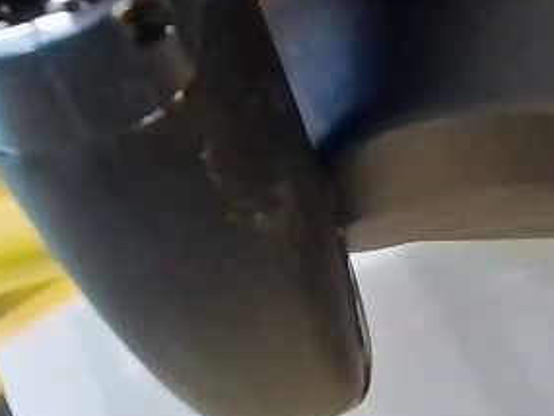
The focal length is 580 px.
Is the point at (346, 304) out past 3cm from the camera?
yes
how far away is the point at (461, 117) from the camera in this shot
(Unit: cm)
7.4cm
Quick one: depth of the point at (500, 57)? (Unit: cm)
7.7cm
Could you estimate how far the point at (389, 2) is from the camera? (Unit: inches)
3.2in
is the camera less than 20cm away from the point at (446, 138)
yes
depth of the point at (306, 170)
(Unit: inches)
2.5in
